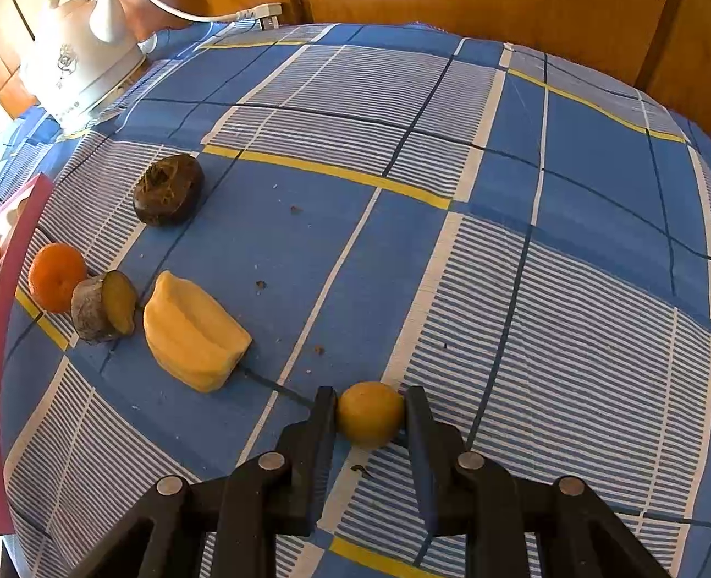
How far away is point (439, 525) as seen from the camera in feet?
0.201

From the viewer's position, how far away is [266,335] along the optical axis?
0.139 meters

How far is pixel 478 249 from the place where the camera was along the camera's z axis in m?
0.145

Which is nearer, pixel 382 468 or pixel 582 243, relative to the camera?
pixel 382 468

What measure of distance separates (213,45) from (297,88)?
0.637 ft

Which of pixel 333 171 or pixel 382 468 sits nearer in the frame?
pixel 382 468

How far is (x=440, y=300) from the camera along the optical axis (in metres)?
0.137

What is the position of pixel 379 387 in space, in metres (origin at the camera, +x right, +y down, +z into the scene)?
(0.008, 0.034, 0.113)

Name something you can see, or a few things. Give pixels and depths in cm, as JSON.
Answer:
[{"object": "dark brown fruit", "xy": [168, 189], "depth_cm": 15.9}, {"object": "yellow chunk", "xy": [193, 338], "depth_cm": 11.8}, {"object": "small yellow round fruit", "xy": [370, 415], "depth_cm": 10.6}]

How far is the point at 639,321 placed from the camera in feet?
0.394

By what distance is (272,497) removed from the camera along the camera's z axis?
0.223 feet

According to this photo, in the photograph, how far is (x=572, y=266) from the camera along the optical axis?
13.6 cm

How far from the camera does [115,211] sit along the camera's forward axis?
0.618 ft

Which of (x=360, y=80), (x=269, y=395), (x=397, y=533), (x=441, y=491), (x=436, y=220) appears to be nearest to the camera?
(x=441, y=491)

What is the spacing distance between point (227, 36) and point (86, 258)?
308 mm

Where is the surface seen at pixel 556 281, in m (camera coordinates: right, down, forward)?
(0.091, -0.004, 0.134)

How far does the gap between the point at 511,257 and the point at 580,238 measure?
1.72 inches
